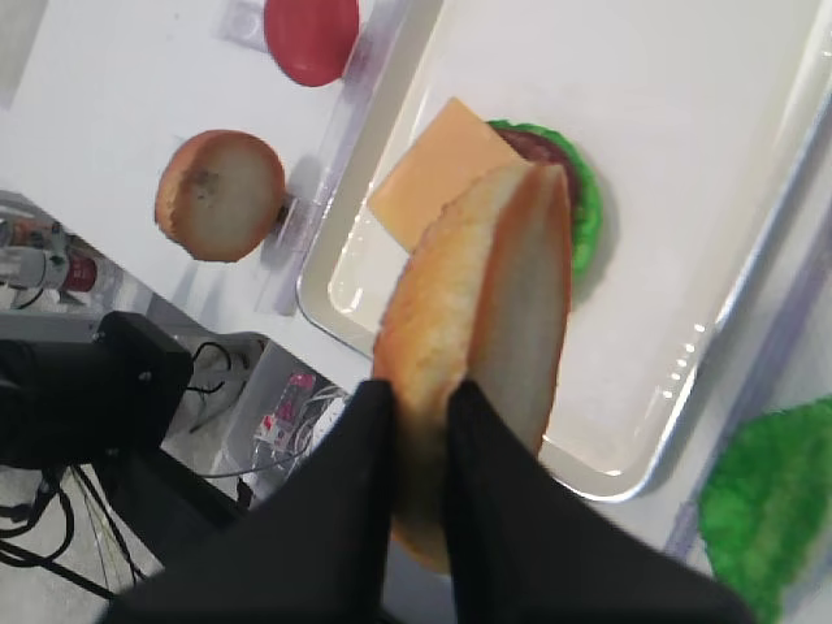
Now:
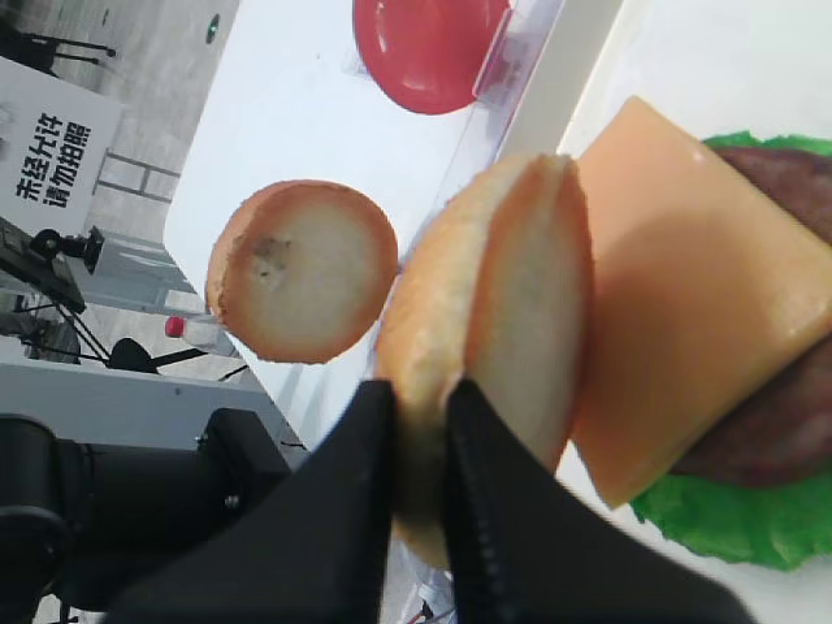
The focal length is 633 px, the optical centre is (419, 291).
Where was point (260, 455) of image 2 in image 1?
[161, 344]
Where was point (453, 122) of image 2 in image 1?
[316, 88]
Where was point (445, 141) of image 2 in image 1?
[310, 101]
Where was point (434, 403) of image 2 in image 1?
moved
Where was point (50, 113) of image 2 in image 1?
out of view
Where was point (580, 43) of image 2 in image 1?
[410, 50]
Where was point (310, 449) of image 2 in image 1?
[212, 331]
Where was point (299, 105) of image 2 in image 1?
[159, 55]
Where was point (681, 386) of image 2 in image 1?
hidden
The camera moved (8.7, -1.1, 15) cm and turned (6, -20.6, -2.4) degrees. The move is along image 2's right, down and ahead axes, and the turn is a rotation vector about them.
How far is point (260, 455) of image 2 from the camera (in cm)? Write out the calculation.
Same point in image 1: (161, 344)
Lens distortion: small
Corrected for the turn = (161, 344) rotated by (-6, 20.6, 2.4) degrees = (397, 400)
Disparity in x = 397 - 260 = 137 px
Pixels from centre = 397 - 419 = -22 px
Depth = (focal length * move right - pixels from centre * move ahead) / disparity = (633 * 8.7 - (-22) * 15) / 137 = (5507.1 - (-330)) / 137 = 5837.1 / 137 = 42.6 cm
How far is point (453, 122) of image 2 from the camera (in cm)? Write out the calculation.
Same point in image 1: (316, 88)
Lens distortion: small
Corrected for the turn = (316, 88) rotated by (-6, 20.6, 2.4) degrees = (553, 159)
Disparity in x = 553 - 453 = 100 px
Pixels from centre = 553 - 419 = 134 px
Depth = (focal length * move right - pixels from centre * move ahead) / disparity = (633 * 8.7 - 134 * 15) / 100 = (5507.1 - 2010) / 100 = 3497.1 / 100 = 35.0 cm
